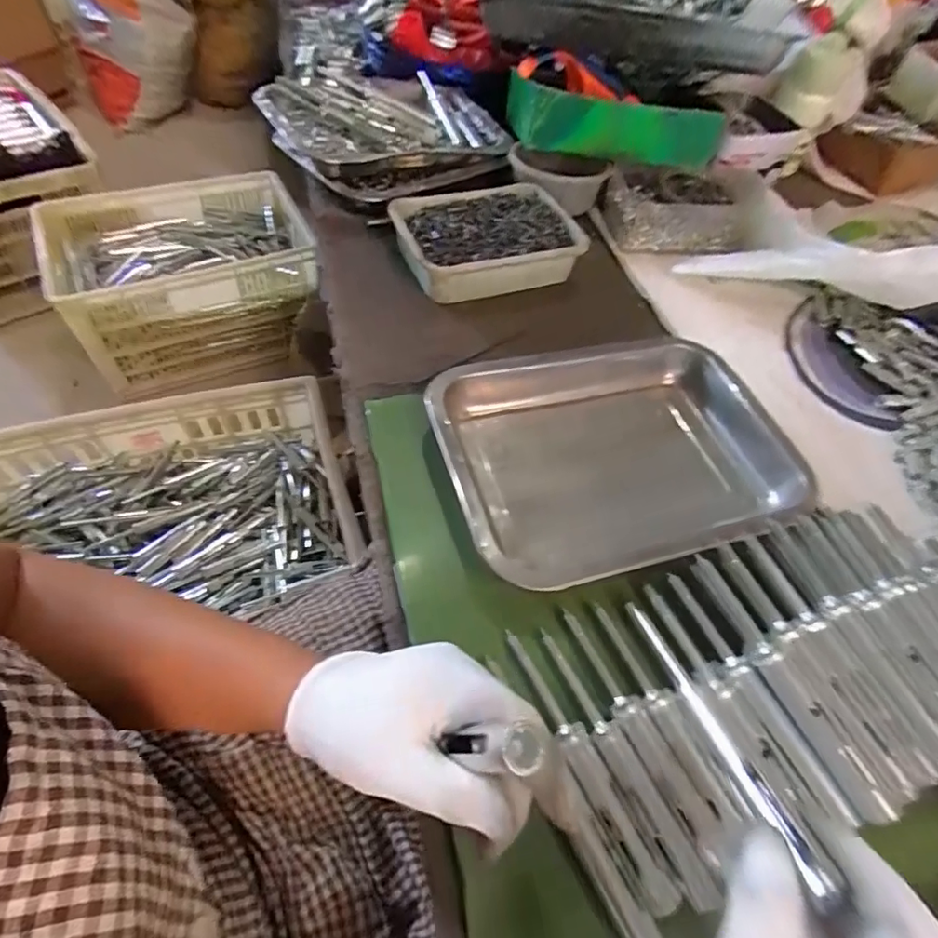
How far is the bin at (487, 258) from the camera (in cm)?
55.6
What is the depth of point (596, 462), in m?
0.390
